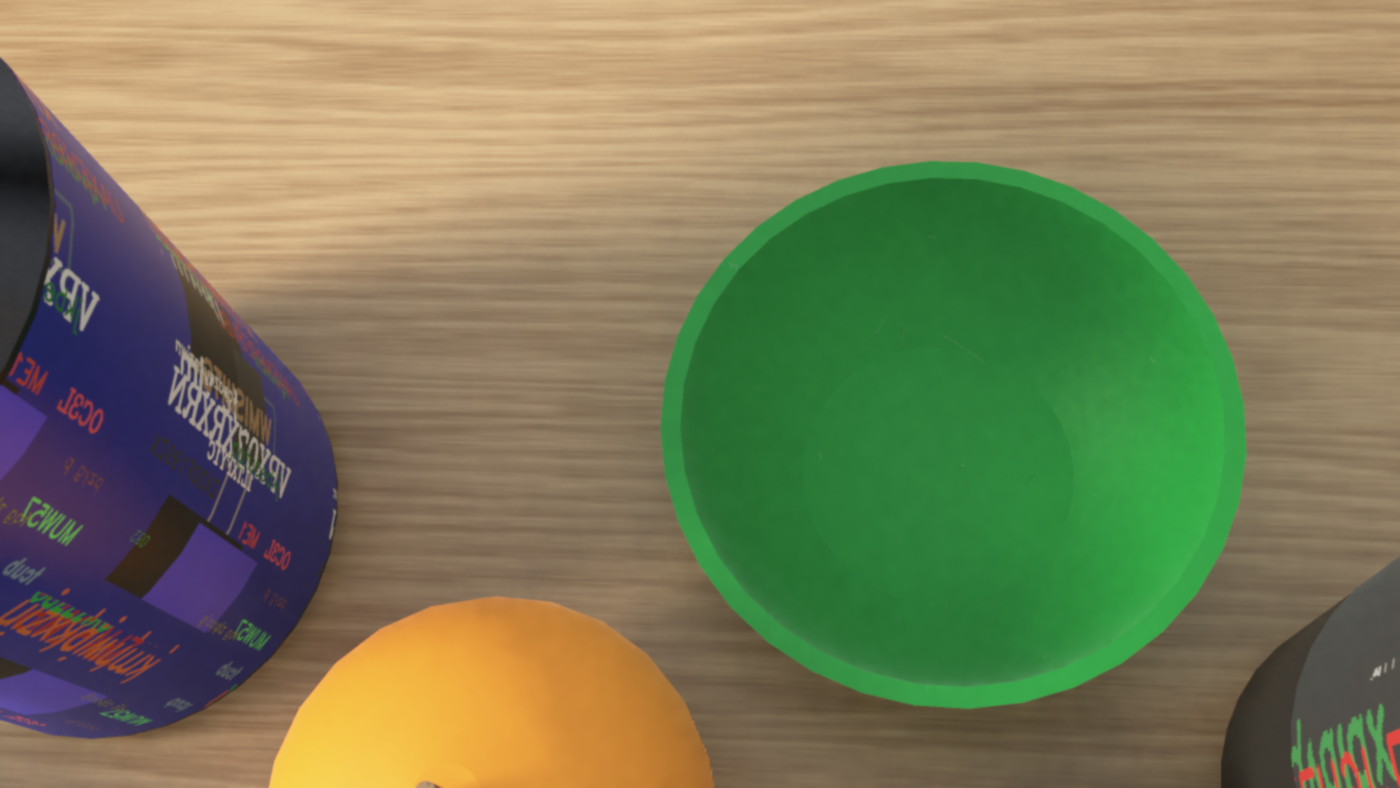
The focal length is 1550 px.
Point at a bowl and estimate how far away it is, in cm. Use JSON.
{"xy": [953, 434], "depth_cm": 25.6}
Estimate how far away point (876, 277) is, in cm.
25.7
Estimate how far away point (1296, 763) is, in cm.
19.7
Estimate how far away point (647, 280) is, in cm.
27.5
